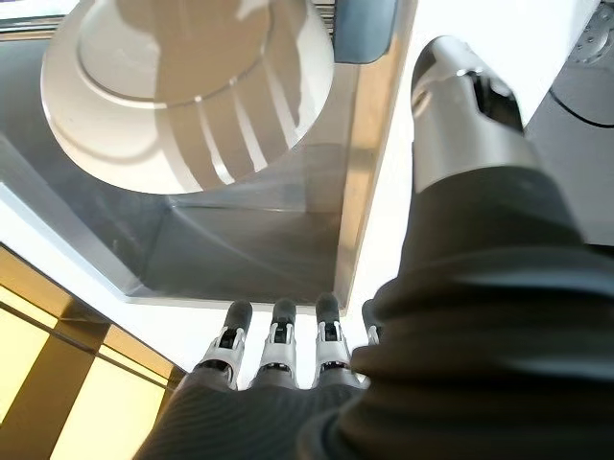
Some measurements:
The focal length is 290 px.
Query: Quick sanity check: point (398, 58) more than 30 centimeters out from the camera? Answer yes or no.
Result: No
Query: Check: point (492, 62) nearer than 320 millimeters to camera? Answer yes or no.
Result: Yes
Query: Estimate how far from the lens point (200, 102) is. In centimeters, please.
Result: 14.2 centimeters
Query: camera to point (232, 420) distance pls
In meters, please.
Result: 0.061 meters
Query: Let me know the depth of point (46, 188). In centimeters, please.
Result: 35.2 centimeters
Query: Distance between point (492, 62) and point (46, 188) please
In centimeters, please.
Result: 45.2 centimeters
